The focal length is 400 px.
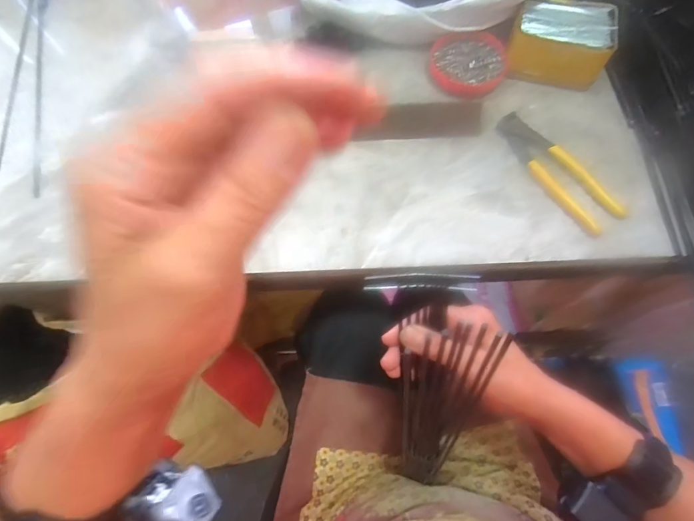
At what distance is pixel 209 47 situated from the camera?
1.691 feet

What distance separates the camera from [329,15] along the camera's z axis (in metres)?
0.484

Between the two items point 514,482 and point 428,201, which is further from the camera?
point 514,482

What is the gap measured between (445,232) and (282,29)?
0.346 m

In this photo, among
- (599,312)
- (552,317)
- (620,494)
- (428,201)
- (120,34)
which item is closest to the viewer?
(620,494)

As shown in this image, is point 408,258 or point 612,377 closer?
point 408,258

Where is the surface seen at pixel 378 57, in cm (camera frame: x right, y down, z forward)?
(4.1, -25.6, 49.6)

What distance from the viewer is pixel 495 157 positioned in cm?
43.6

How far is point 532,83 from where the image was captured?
474mm

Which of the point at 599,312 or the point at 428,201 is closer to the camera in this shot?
the point at 428,201

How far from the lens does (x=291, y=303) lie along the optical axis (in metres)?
1.029

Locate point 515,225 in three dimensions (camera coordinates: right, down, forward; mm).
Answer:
(177, -37, 410)

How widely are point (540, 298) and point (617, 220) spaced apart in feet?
2.320

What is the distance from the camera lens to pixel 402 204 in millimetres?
421

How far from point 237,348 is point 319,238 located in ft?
1.505

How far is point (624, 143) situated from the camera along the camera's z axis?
0.450 meters

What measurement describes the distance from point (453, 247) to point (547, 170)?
0.142m

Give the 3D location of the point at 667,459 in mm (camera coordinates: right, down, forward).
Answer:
(247, 153, 299)

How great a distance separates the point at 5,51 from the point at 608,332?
126.6cm

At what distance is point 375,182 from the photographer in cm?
43.7

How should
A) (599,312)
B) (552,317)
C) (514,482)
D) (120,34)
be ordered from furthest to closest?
1. (552,317)
2. (599,312)
3. (120,34)
4. (514,482)

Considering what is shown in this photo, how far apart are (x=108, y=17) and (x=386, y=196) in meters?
0.473

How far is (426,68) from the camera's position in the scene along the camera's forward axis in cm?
48.4
